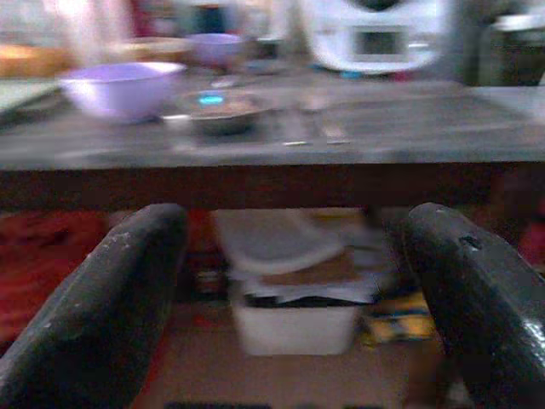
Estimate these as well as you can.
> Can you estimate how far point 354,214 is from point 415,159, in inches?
About 26 inches apart.
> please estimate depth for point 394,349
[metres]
0.94 metres or so.
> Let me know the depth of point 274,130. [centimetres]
Roughly 43 centimetres.
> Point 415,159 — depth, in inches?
It's 15 inches away.
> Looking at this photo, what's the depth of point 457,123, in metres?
Estimated at 0.44 metres.
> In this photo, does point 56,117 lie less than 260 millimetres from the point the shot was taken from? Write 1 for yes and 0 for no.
0
